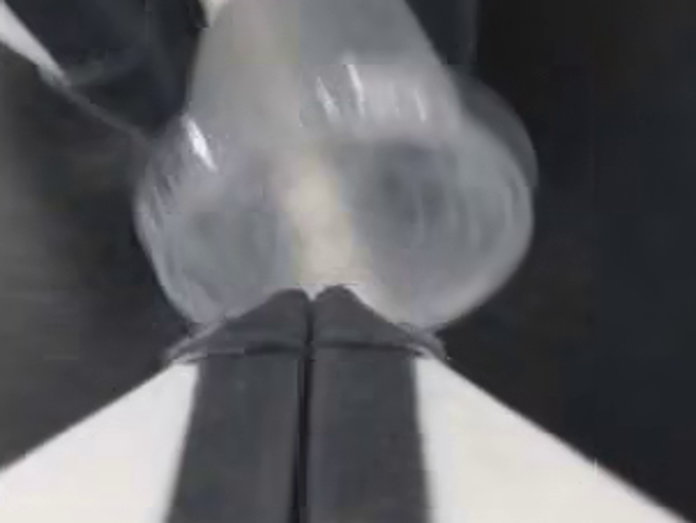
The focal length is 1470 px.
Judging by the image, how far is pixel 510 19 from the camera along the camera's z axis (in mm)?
233

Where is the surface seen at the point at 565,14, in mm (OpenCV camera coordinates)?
(33, -38, 230)

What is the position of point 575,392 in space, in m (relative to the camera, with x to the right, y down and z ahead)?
(0.034, 0.020, 0.221)

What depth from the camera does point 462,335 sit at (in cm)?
22.7

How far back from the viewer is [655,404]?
0.218 metres

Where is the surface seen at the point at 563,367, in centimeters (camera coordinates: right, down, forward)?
(3.2, 1.6, 22.2)

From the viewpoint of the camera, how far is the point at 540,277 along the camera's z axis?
0.225 m

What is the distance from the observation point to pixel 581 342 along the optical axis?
222mm

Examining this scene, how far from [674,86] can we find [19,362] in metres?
0.116

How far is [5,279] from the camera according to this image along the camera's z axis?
0.822ft

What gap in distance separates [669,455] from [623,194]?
0.040 metres

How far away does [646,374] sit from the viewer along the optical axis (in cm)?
21.9

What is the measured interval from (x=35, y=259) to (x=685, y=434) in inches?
4.37

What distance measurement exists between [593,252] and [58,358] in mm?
90

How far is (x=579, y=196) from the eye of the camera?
0.226 meters

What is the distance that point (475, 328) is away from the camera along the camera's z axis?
227mm
